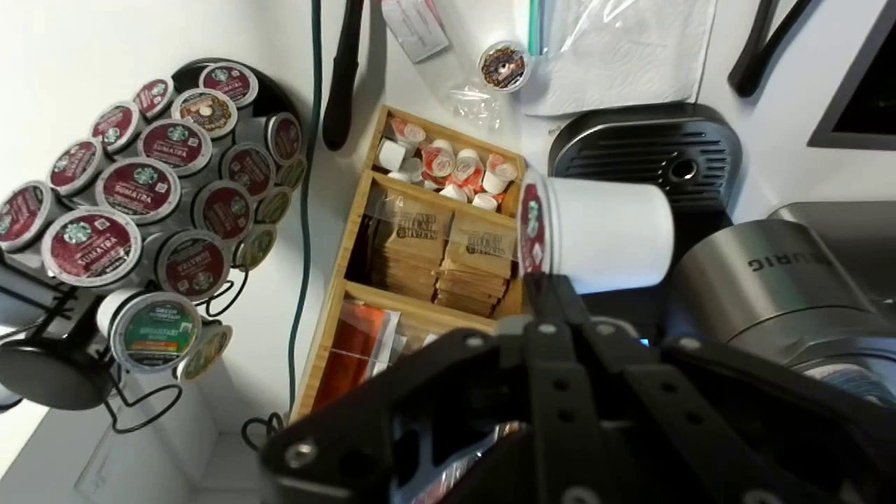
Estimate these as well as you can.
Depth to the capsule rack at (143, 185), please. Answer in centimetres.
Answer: 35.5 cm
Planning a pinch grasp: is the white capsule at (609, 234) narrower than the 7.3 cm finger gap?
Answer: Yes
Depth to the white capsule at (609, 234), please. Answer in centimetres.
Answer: 17.0 cm
